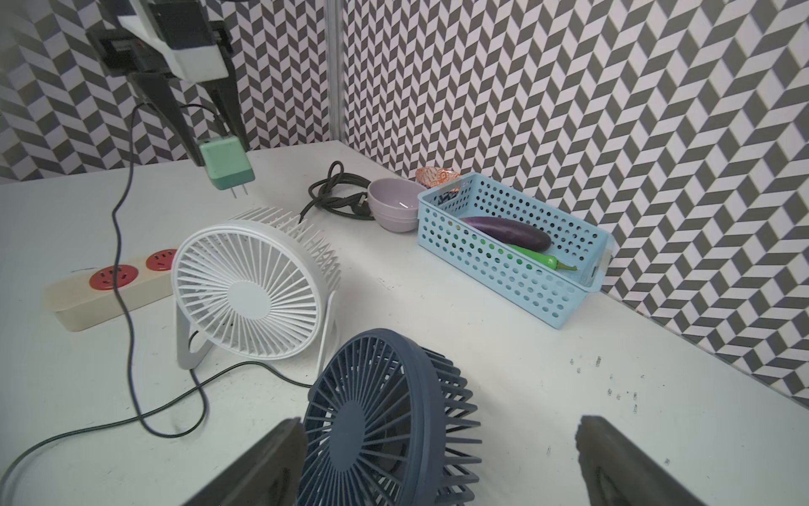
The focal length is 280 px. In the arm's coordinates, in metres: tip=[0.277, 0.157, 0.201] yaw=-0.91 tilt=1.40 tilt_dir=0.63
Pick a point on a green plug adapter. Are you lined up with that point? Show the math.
Green plug adapter: at (229, 167)
Going straight down, the gripper lands at: (404, 502)
Offset right in the image: about -0.218 m
Offset up in the image: about 0.268 m
Image right, in the arm's axes = (cos(yaw), sin(yaw)) = (cos(-0.91), sin(-0.91)) = (0.614, -0.790)
Image up, in the arm's axes = (-sin(yaw), cos(yaw)) = (0.790, 0.614)
Move = offset right * image right + offset up * image up = -0.218 * (0.614, -0.790) + 0.268 * (0.790, 0.614) = (0.078, 0.337) m
Goal = tip + move = (0.277, 0.157) + (0.078, 0.337) = (0.355, 0.494) m
Length of the move = sqrt(0.078^2 + 0.337^2) = 0.346 m
Lined up (within 0.02 m)? 0.346 >= 0.02, so no
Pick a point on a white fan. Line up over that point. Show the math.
White fan: at (257, 267)
Going straight down, the gripper lands at: (404, 502)
Offset right in the image: about -0.135 m
Offset up in the image: about 0.146 m
Image right, in the arm's axes = (cos(yaw), sin(yaw)) = (cos(-0.91), sin(-0.91)) = (0.614, -0.790)
Image up, in the arm's axes = (-sin(yaw), cos(yaw)) = (0.790, 0.614)
Move = offset right * image right + offset up * image up = -0.135 * (0.614, -0.790) + 0.146 * (0.790, 0.614) = (0.032, 0.196) m
Goal = tip + move = (0.277, 0.157) + (0.032, 0.196) = (0.309, 0.353) m
Length of the move = sqrt(0.032^2 + 0.196^2) = 0.199 m
Lined up before moving (within 0.02 m)? 0.199 >= 0.02, so no
